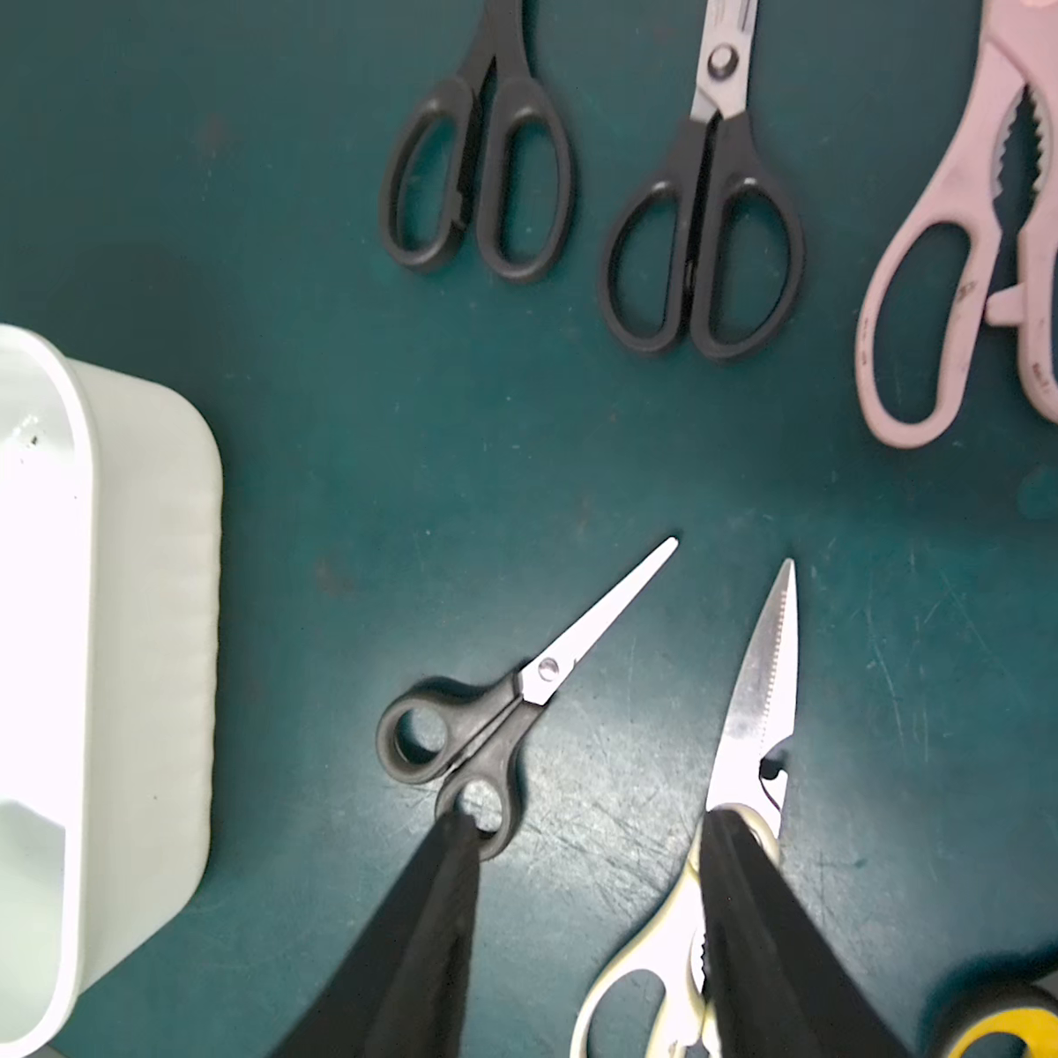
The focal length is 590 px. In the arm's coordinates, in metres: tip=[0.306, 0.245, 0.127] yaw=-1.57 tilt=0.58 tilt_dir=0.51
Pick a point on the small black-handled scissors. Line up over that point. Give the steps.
Small black-handled scissors: pixel (710, 170)
Spot straight below the gripper: (674, 693)
Offset right in the picture: about 0.012 m
Offset up in the picture: about 0.166 m
Picture right, in the arm's axes = (cos(yaw), sin(yaw)) = (cos(-1.57), sin(-1.57)) = (0.001, -1.000)
Picture up, in the arm's axes = (-sin(yaw), cos(yaw)) = (1.000, 0.001)
Move = offset right * picture right + offset up * picture up = 0.012 * (0.001, -1.000) + 0.166 * (1.000, 0.001) = (0.166, -0.012) m
Goal = tip + move = (0.306, 0.245) + (0.166, -0.012) = (0.472, 0.233) m
Distance to move = sqrt(0.166^2 + (-0.012)^2) = 0.166 m
Lined up before moving (within 0.02 m)? 0.166 >= 0.02, so no
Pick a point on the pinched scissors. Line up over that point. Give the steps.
Pinched scissors: pixel (1033, 46)
Spot straight below the gripper: (674, 693)
Offset right in the picture: about 0.103 m
Offset up in the picture: about 0.184 m
Picture right, in the arm's axes = (cos(yaw), sin(yaw)) = (cos(-1.57), sin(-1.57)) = (0.001, -1.000)
Picture up, in the arm's axes = (-sin(yaw), cos(yaw)) = (1.000, 0.001)
Move = offset right * picture right + offset up * picture up = 0.103 * (0.001, -1.000) + 0.184 * (1.000, 0.001) = (0.184, -0.103) m
Goal = tip + move = (0.306, 0.245) + (0.184, -0.103) = (0.490, 0.142) m
Distance to move = sqrt(0.184^2 + (-0.103)^2) = 0.211 m
Lined up before moving (within 0.02 m)? 0.211 >= 0.02, so no
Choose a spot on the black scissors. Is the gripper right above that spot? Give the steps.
Black scissors: pixel (522, 104)
Spot straight below the gripper: (674, 693)
Offset right in the picture: about -0.053 m
Offset up in the picture: about 0.197 m
Picture right, in the arm's axes = (cos(yaw), sin(yaw)) = (cos(-1.57), sin(-1.57)) = (0.001, -1.000)
Picture up, in the arm's axes = (-sin(yaw), cos(yaw)) = (1.000, 0.001)
Move = offset right * picture right + offset up * picture up = -0.053 * (0.001, -1.000) + 0.197 * (1.000, 0.001) = (0.197, 0.053) m
Goal = tip + move = (0.306, 0.245) + (0.197, 0.053) = (0.503, 0.298) m
Distance to move = sqrt(0.197^2 + 0.053^2) = 0.204 m
Lined up (within 0.02 m)? 0.204 >= 0.02, so no
